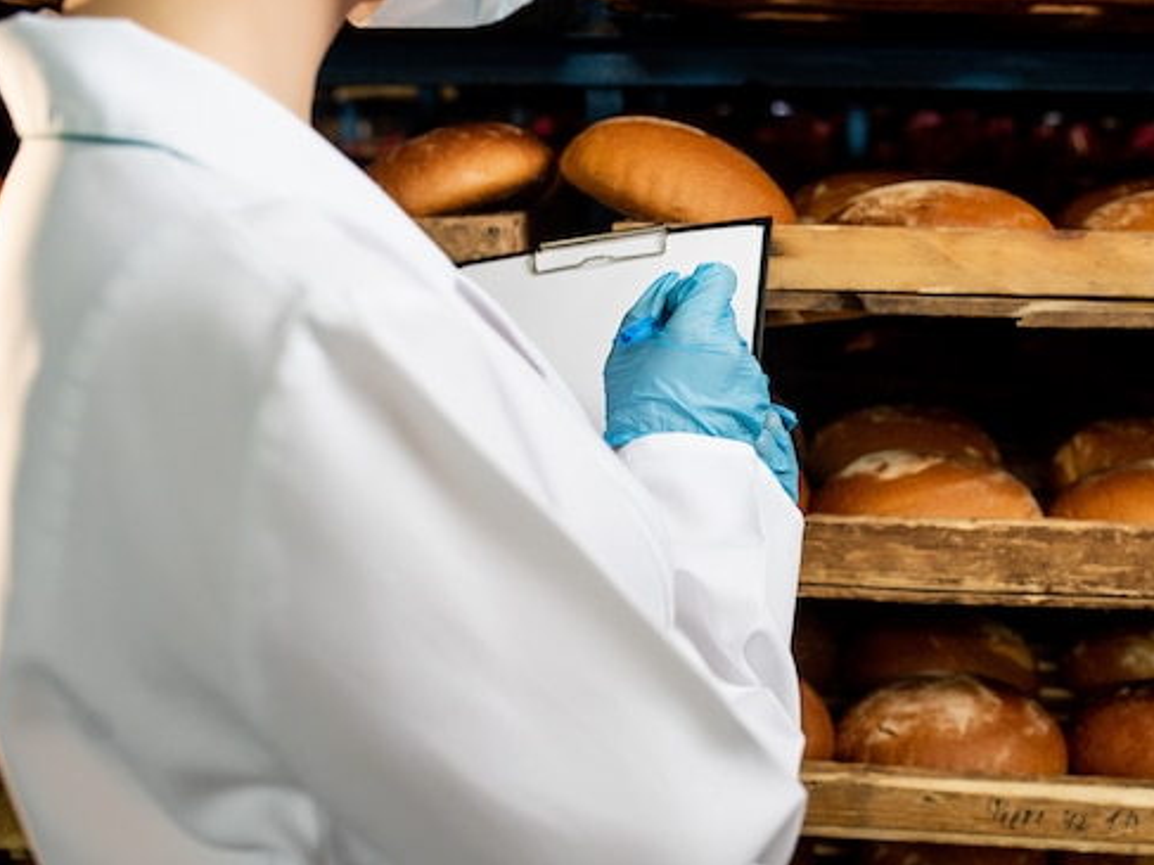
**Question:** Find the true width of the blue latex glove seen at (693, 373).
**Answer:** Best guess: 0.11m.

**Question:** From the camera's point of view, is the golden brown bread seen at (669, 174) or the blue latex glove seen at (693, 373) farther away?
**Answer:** the golden brown bread

